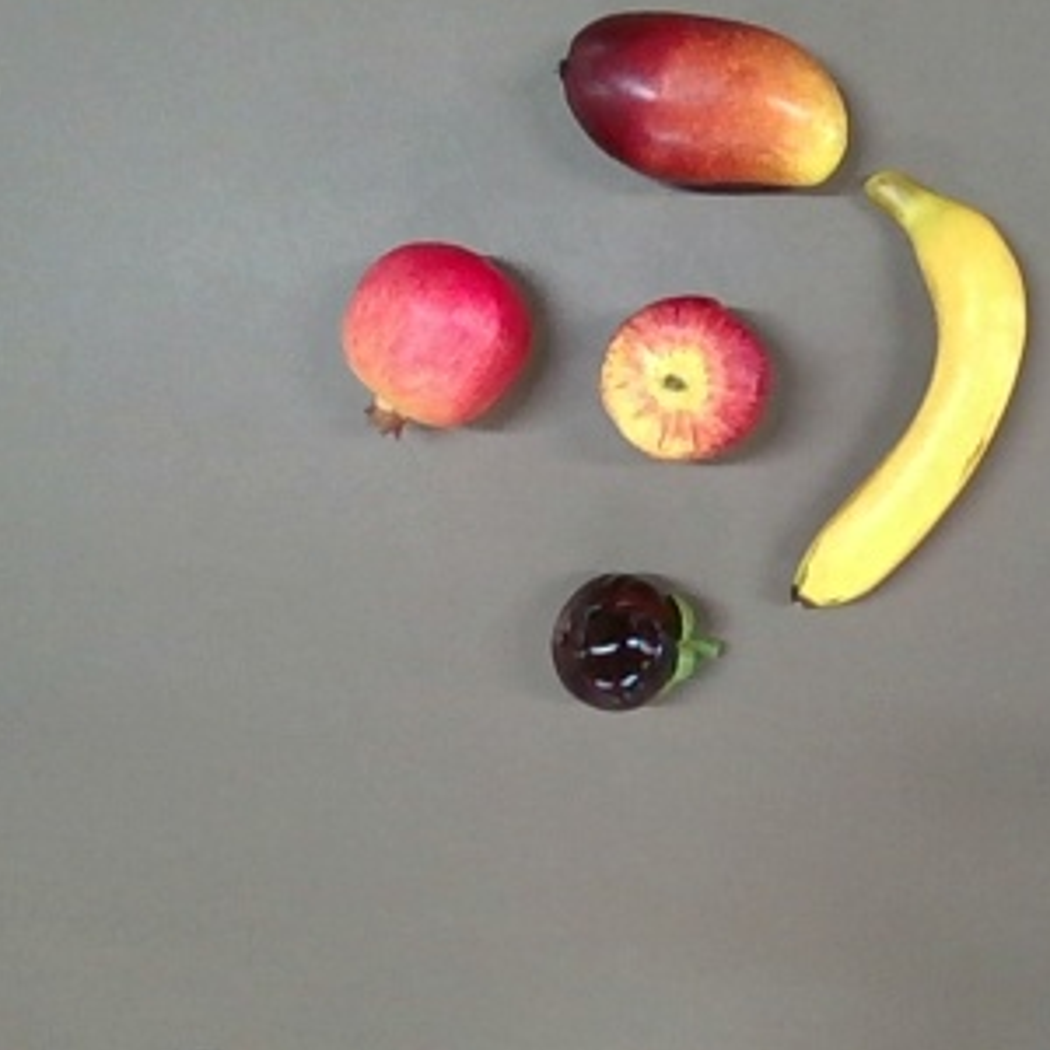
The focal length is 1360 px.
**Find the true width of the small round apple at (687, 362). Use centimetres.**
6.8

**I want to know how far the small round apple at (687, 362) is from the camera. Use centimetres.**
56.2

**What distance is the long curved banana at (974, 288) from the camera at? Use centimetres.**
56.8

